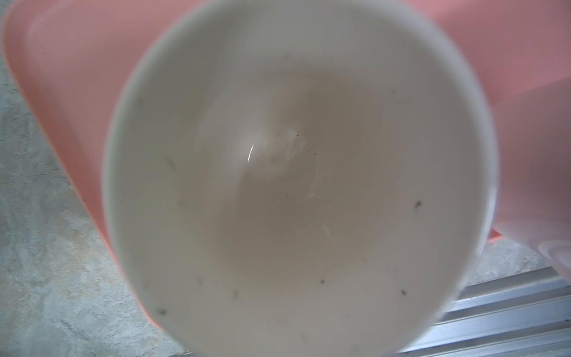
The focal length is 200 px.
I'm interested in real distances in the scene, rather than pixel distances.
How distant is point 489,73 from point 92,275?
0.37 metres

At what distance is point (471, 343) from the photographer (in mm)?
179

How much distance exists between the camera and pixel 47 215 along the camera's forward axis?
0.19 meters

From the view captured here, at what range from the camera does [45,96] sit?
16.2 cm

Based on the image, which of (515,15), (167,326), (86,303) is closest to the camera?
(167,326)

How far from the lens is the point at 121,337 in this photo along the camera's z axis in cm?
20.8

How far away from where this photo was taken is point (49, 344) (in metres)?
0.22

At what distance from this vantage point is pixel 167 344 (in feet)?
0.68

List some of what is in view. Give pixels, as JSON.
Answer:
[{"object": "pink-handled cup", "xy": [293, 185]}]

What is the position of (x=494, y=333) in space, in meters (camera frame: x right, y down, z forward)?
(0.194, 0.118, 0.176)

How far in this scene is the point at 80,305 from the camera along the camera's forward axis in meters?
0.20

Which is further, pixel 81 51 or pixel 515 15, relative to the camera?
pixel 81 51

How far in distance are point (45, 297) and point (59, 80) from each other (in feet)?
0.66

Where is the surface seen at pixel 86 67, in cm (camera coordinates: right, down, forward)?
(-14.7, -9.0, 15.5)

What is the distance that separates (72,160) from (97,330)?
16.6 centimetres

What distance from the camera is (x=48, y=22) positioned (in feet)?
0.49

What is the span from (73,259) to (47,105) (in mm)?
132

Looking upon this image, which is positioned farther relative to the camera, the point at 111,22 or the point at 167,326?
the point at 111,22
